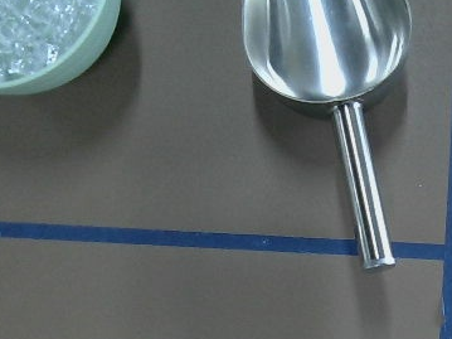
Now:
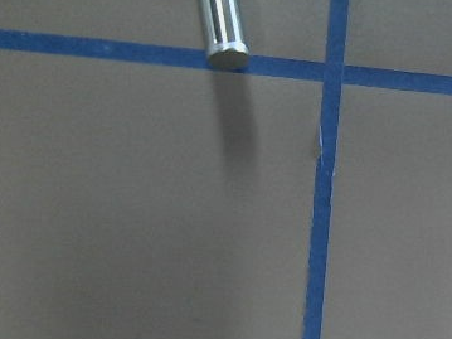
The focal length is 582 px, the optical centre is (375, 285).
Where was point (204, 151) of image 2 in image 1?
[345, 324]
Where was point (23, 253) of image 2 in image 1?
out of view
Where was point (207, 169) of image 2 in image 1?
[347, 338]
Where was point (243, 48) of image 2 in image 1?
[392, 261]
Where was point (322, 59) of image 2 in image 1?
[443, 242]
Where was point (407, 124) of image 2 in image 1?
out of view
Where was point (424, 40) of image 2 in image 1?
out of view
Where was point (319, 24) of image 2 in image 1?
[439, 213]
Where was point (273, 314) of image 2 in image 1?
out of view
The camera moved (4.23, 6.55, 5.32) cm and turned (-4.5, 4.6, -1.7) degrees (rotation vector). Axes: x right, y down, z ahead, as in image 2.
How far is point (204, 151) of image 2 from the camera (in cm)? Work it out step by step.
Match in image 1: (345, 324)
Lens distortion: small
With the camera's turn undone = (345, 324) rotated by (4.5, -4.6, 1.7) degrees = (297, 277)
Parallax in y = 277 - 151 = 126 px
Pixels from centre = 277 - 285 = -8 px
Depth = (focal length × move down - pixels from centre × move ahead) / parallax = (582 × 6.55 - (-8) × 5.32) / 126 = (3812.1 - (-42.56)) / 126 = 3854.66 / 126 = 30.6 cm
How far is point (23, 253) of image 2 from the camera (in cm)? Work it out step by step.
Match in image 1: out of view, so can't triangulate
Depth by eye ≈ 30.4 cm
